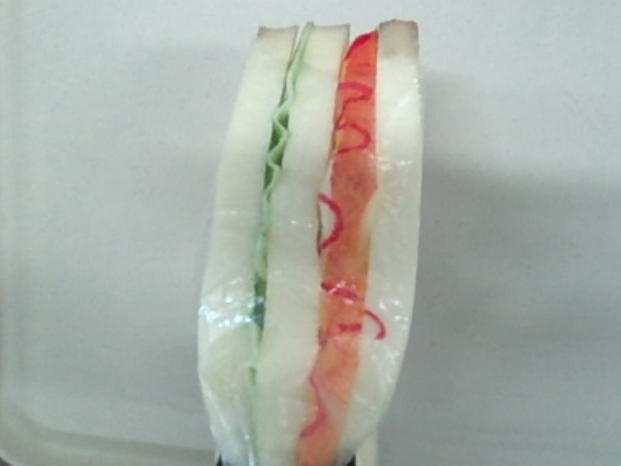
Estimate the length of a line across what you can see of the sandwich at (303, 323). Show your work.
Physical size ≈ 4.2 cm
Edge pixels: (199, 312), (408, 335)
Size in pixels = √((408 − 199)² + (335 − 312)²) = 210 px
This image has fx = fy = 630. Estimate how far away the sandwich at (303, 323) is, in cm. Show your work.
Depth = focal length × physical size / size in pixels = 630 × 4.2 / 210 = 12.6 cm
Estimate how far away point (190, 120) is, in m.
0.24
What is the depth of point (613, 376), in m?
0.27
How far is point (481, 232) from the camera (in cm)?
25.2
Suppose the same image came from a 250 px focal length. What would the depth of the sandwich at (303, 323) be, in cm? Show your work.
Depth = focal length × physical size / size in pixels = 250 × 4.2 / 210 = 5.0 cm
